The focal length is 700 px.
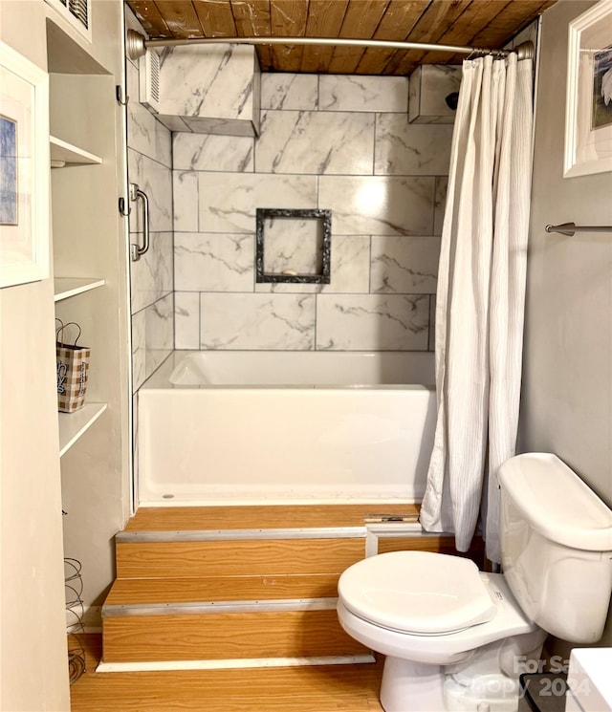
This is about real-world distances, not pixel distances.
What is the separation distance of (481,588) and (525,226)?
1.27 meters

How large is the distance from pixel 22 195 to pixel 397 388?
1753mm

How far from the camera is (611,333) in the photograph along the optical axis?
1998 mm

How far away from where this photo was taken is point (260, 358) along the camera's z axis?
3734 mm

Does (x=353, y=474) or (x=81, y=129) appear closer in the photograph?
(x=81, y=129)

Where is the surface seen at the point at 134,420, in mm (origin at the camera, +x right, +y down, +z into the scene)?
(-668, 253, 2719)

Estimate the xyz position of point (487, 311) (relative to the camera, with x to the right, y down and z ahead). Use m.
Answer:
(0.67, -0.17, 2.57)

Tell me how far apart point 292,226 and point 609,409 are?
7.08ft

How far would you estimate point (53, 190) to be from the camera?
241 cm

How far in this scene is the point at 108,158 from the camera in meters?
2.39

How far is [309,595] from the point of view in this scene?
2602mm

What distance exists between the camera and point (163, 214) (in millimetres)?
3334

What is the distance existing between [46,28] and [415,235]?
7.68ft

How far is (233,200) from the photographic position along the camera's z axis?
3.68 m

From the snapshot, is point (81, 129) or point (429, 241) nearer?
point (81, 129)

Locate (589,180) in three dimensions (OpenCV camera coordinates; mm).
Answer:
(865, -537, 2131)

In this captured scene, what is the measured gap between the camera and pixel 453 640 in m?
2.02

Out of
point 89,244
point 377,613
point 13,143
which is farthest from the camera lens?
point 89,244

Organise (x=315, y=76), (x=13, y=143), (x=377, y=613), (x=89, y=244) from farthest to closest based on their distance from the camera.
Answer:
(x=315, y=76), (x=89, y=244), (x=377, y=613), (x=13, y=143)

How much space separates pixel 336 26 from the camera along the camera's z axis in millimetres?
2742

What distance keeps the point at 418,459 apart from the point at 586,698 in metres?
1.59

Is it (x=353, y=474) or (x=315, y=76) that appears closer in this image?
(x=353, y=474)

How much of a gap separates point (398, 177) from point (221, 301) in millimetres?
1149
